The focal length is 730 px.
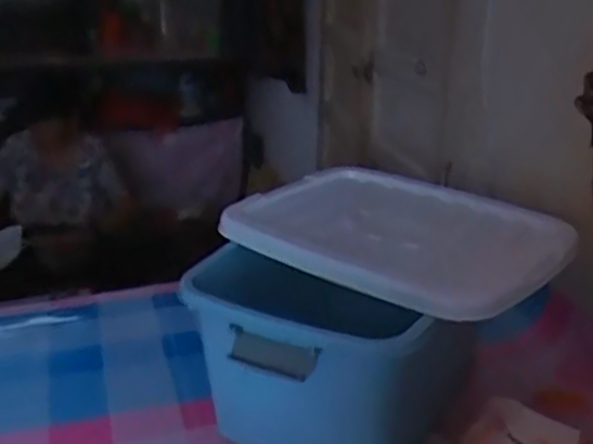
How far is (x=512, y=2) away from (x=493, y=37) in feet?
0.182

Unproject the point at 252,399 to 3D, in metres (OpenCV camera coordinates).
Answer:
(-0.049, 0.198, 0.815)

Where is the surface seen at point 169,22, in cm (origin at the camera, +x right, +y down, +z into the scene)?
(-32.6, -51.4, 188.6)

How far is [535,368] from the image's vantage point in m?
1.023

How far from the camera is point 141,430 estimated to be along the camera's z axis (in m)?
0.919

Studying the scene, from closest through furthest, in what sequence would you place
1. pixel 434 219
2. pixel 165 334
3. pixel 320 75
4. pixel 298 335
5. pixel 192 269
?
pixel 298 335
pixel 192 269
pixel 434 219
pixel 165 334
pixel 320 75

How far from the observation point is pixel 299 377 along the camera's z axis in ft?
2.460

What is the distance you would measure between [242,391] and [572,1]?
2.483 feet

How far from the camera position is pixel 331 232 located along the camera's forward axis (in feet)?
2.979

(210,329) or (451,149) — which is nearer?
(210,329)

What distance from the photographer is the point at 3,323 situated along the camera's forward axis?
113.5cm

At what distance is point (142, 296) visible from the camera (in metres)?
1.171

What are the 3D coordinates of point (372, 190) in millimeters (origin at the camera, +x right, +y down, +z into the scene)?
(107, -45, 1021)

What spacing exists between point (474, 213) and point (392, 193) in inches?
4.83

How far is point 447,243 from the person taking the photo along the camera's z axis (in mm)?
900

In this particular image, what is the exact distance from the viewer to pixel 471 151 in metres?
1.142

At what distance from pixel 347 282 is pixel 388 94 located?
76.9 centimetres

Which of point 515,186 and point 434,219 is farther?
point 515,186

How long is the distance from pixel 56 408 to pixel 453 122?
28.55 inches

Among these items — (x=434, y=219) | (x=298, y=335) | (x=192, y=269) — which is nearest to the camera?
(x=298, y=335)

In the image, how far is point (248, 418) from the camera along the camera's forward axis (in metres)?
0.851

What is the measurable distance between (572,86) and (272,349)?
0.671 meters

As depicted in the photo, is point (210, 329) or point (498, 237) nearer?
point (210, 329)
